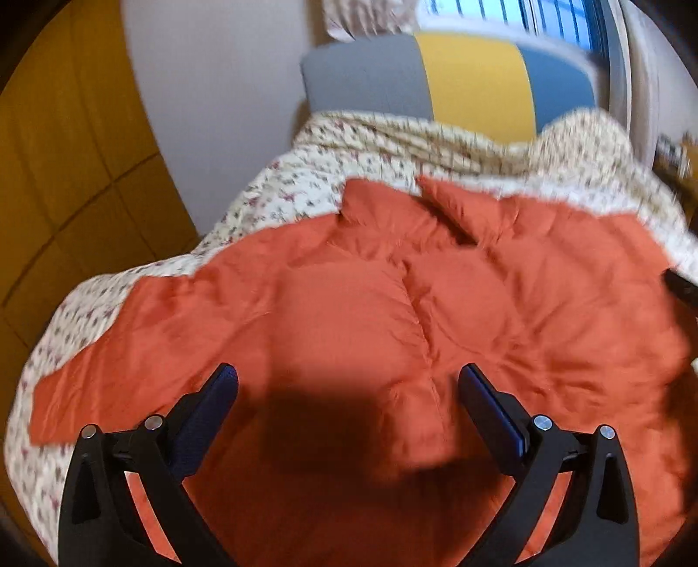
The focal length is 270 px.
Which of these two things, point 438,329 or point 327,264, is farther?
point 327,264

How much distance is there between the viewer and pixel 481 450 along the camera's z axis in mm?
106

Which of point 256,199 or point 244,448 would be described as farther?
point 256,199

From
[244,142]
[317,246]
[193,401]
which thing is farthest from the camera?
[244,142]

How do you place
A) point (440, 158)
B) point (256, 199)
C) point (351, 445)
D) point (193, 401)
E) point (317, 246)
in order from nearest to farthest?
1. point (193, 401)
2. point (351, 445)
3. point (317, 246)
4. point (256, 199)
5. point (440, 158)

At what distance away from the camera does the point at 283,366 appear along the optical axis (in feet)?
0.519

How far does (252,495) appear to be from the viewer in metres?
0.102

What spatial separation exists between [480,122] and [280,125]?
0.847m

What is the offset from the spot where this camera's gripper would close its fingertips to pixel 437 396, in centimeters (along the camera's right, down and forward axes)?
(4.8, 2.2, 0.3)

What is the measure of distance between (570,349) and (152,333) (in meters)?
0.309

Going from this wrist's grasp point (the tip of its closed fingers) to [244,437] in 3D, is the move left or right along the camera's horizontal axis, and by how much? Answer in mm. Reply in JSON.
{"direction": "left", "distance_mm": 58}

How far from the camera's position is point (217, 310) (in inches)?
8.17

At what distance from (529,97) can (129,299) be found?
44.20 inches

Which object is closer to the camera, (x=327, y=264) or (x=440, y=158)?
(x=327, y=264)

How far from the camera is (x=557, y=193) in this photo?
45.3 cm

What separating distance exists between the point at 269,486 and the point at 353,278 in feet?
0.503

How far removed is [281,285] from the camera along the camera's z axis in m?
0.220

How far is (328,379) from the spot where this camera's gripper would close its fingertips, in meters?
0.024

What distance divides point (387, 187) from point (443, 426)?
0.820ft

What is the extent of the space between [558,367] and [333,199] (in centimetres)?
46.2

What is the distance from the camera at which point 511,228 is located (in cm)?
22.8

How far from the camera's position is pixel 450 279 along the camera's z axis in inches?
7.80

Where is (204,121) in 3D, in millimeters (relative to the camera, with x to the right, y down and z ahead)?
(-712, -840, 1003)

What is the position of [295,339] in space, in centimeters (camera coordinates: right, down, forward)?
(-3.5, 3.1, 17.1)

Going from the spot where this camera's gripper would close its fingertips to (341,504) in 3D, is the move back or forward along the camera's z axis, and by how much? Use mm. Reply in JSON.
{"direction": "back", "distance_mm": 35}

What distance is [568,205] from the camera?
234 millimetres

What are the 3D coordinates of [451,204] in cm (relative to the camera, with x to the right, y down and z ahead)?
(9.4, -8.0, 22.6)
